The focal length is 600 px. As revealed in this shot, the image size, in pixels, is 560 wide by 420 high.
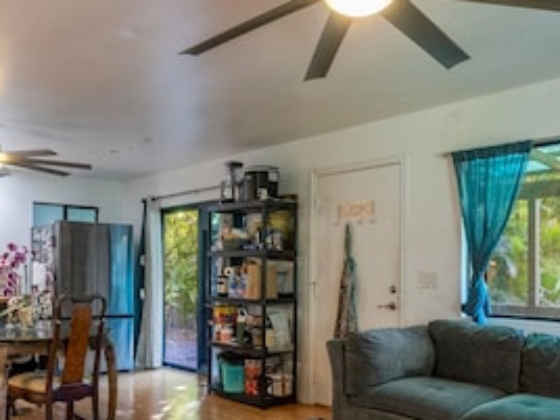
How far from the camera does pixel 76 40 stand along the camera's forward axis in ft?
10.5

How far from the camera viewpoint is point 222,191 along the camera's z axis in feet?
18.8

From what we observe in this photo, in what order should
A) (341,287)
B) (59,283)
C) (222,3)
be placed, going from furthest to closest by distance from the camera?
(59,283) → (341,287) → (222,3)

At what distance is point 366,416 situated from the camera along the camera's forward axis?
3.59m

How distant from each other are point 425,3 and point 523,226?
1.92 metres

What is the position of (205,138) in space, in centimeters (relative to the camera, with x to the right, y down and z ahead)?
(-67, -61, 547)

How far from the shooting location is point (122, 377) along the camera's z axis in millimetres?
6465

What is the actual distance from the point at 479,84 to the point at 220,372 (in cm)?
338

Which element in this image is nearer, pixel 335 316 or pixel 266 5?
pixel 266 5

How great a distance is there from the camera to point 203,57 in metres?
3.45

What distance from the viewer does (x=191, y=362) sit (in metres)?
6.95

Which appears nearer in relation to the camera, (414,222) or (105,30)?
(105,30)

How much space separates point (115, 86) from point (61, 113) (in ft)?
2.90

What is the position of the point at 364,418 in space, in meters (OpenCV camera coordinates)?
(0.53, 1.31, 3.60)

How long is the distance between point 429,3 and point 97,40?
65.5 inches

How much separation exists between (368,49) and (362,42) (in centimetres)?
9

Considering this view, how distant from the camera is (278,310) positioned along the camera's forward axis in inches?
211

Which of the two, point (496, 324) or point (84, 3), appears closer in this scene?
point (84, 3)

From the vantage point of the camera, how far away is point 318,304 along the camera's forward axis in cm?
526

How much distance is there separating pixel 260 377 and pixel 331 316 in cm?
82

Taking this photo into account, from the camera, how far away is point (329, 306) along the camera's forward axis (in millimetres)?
5170

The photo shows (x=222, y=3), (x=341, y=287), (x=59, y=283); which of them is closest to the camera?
(x=222, y=3)

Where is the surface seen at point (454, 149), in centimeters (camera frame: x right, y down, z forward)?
(125, -41, 437)
